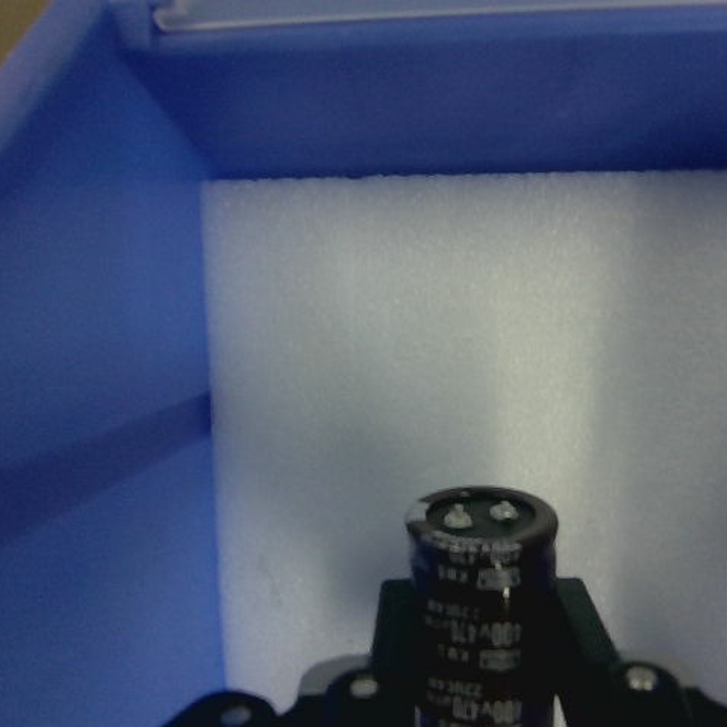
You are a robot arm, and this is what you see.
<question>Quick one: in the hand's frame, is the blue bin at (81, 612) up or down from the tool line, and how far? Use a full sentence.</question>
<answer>The gripper-frame vertical offset from the gripper line to the blue bin at (81, 612) comes out to 1.0cm up.</answer>
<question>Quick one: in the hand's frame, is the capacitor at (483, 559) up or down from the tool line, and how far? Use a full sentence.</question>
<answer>The gripper-frame vertical offset from the gripper line to the capacitor at (483, 559) comes out to 2.4cm up.</answer>
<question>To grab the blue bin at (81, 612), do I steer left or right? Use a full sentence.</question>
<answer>To line up with the blue bin at (81, 612), the gripper must shift left.</answer>
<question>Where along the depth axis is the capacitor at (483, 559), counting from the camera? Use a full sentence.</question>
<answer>The capacitor at (483, 559) sits 13.2cm from the camera.</answer>
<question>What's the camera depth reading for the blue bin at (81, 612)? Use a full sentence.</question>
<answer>The picture puts the blue bin at (81, 612) at a depth of 14.3cm.</answer>
